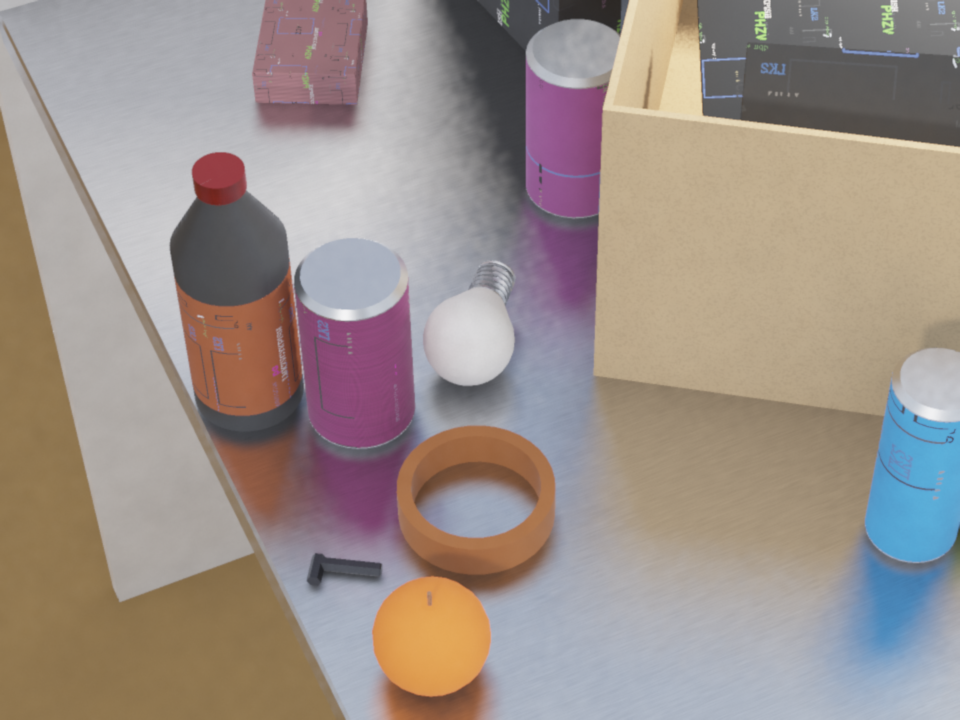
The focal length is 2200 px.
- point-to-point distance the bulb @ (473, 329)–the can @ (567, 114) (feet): 0.5
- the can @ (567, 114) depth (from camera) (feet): 4.6
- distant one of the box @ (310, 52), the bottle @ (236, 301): box
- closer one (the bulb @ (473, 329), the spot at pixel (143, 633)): bulb @ (473, 329)
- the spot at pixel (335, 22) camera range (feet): 5.1
